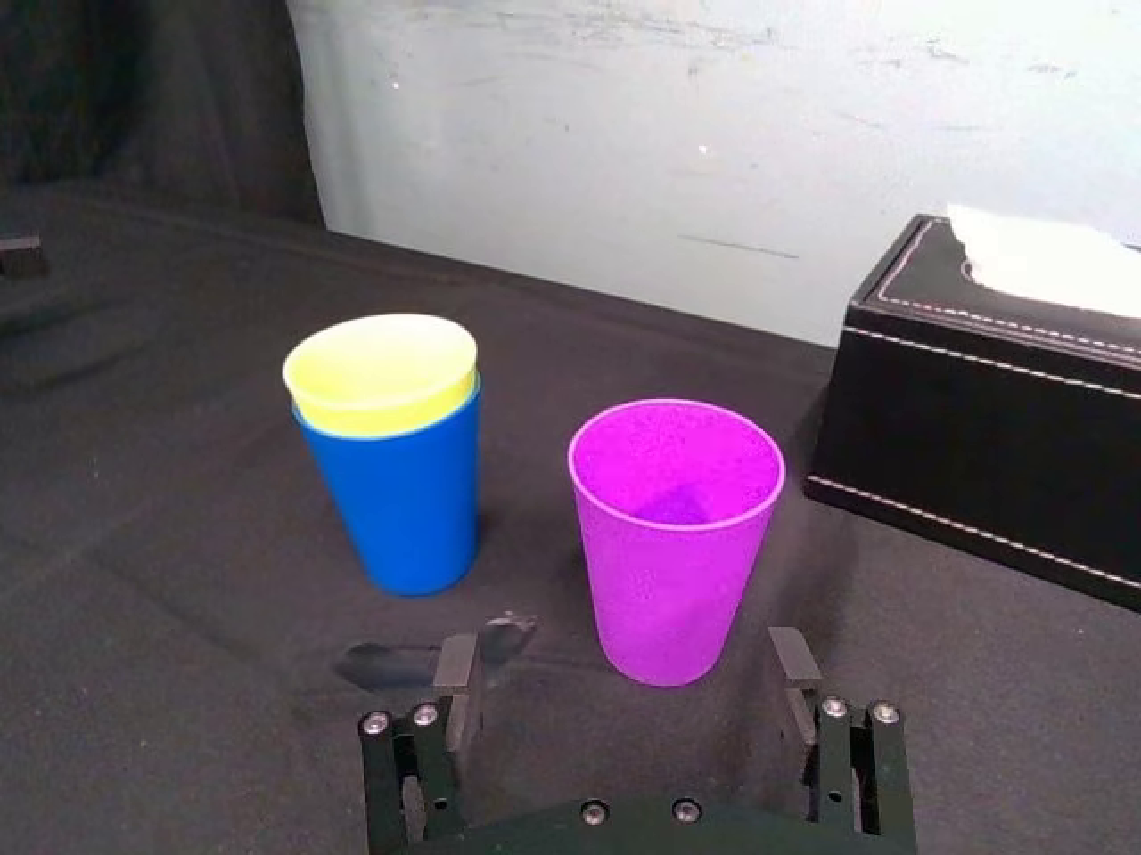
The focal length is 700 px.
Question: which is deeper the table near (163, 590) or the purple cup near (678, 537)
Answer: the table

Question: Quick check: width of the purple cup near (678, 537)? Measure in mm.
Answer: 55 millimetres

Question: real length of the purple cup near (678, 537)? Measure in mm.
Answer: 92 millimetres

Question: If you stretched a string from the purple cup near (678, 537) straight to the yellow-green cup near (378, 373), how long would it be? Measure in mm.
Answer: 134 millimetres

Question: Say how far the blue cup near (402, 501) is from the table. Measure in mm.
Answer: 118 millimetres

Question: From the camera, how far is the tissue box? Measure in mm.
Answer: 259 millimetres

